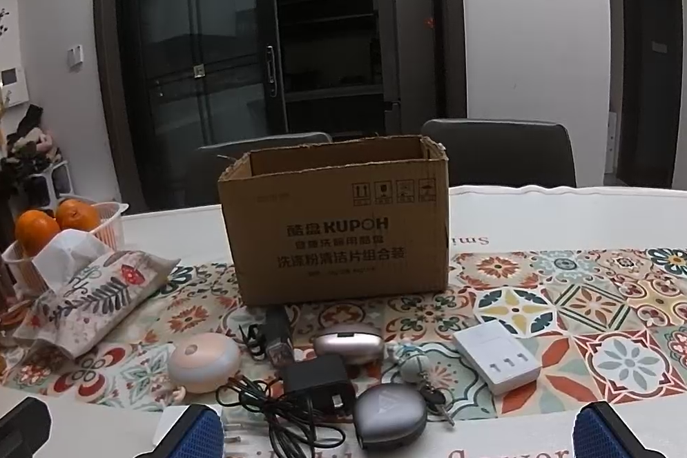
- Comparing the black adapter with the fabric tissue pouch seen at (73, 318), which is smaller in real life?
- The black adapter.
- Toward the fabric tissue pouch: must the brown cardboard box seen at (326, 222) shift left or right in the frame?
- Left.
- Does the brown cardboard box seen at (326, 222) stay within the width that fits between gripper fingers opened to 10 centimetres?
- No.
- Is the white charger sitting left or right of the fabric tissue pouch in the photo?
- Right.
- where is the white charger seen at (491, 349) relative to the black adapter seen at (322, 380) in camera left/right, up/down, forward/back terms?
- 13.8 centimetres to the right; 1.7 centimetres up; 4.2 centimetres forward.
